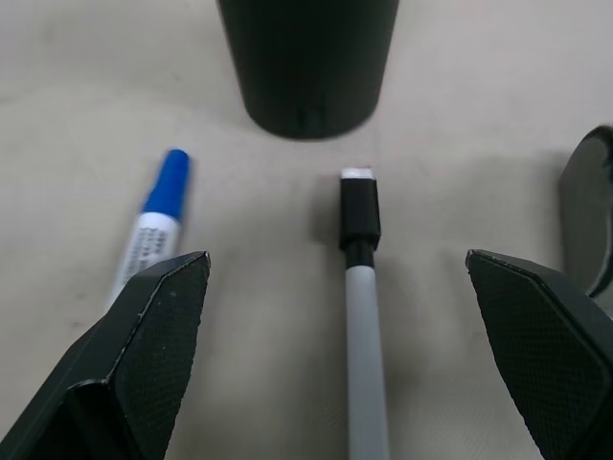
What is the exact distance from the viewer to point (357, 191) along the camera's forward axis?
0.126 meters

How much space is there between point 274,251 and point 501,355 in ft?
0.231

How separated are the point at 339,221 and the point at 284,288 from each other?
1.09 inches

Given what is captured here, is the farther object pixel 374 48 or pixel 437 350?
pixel 374 48

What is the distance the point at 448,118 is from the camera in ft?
0.526

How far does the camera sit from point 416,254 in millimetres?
122

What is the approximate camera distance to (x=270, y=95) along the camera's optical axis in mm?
139

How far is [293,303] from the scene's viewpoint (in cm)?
11.3

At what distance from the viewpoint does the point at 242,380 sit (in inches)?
3.90

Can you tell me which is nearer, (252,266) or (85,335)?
(85,335)

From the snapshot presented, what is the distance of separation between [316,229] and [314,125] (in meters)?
0.046

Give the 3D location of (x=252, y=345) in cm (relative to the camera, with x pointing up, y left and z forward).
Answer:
(-3.2, 1.6, 10.5)

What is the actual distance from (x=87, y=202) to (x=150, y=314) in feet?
0.296

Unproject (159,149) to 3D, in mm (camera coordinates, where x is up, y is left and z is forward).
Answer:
(33, 61, 152)

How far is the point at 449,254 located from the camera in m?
0.122

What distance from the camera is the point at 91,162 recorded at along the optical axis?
0.148 metres

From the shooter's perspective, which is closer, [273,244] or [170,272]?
[170,272]

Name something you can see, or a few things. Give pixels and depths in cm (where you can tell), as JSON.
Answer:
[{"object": "cup", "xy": [306, 57]}, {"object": "blue-capped marker", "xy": [154, 231], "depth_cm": 12.0}, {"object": "black-capped marker", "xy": [361, 317], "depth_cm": 10.6}]
